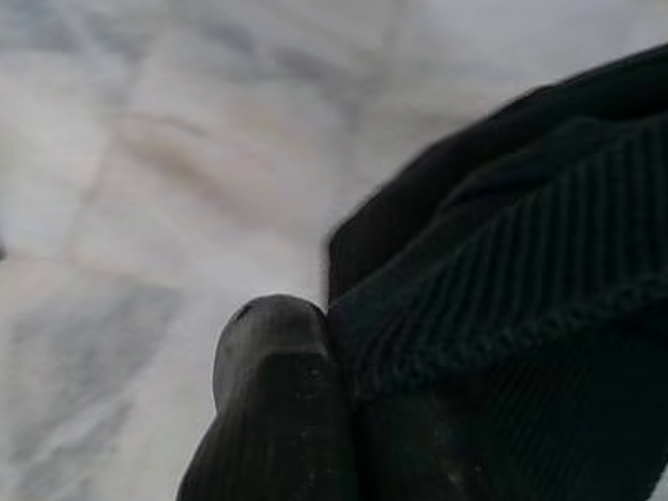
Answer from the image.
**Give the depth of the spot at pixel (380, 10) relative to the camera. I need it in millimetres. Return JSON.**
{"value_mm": 928}

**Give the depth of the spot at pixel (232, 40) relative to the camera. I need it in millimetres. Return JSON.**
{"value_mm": 870}

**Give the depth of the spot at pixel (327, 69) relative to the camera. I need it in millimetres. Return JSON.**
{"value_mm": 880}

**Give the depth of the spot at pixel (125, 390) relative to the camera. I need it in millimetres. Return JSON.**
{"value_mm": 683}

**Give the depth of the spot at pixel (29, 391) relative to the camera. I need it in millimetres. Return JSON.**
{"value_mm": 659}

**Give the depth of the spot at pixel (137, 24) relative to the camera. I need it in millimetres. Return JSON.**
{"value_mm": 854}

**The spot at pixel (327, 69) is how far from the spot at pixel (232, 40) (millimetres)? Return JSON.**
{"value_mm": 127}

